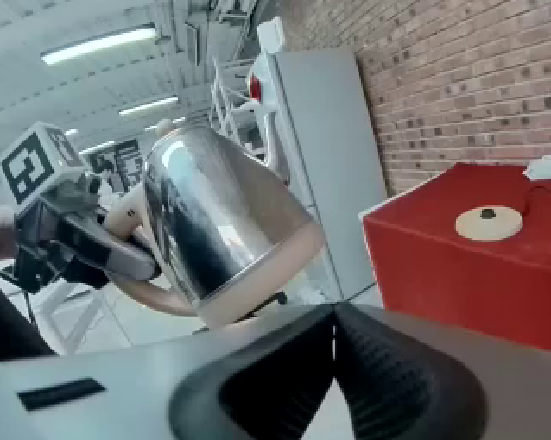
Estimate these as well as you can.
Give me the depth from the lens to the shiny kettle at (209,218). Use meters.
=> That's 0.228 m.
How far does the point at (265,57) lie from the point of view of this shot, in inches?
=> Roughly 46.2 in from the viewpoint.
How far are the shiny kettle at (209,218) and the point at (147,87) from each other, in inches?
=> That's roughly 209.7 in.
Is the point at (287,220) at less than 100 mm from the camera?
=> no
